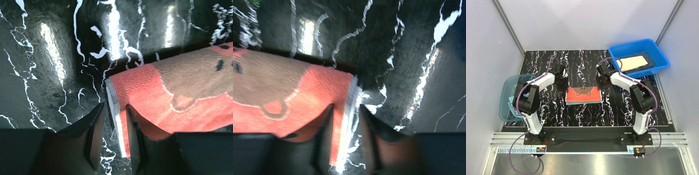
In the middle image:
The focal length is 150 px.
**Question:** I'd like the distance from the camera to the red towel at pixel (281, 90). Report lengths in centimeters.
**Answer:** 15.8cm

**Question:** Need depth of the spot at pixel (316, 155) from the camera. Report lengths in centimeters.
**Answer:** 6.2cm

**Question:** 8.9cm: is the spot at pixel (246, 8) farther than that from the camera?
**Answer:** Yes

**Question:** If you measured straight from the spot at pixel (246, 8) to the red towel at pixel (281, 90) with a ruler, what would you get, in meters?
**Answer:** 0.087m

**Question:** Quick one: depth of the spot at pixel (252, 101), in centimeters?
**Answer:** 17.1cm

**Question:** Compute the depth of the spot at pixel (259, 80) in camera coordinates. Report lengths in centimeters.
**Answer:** 15.4cm

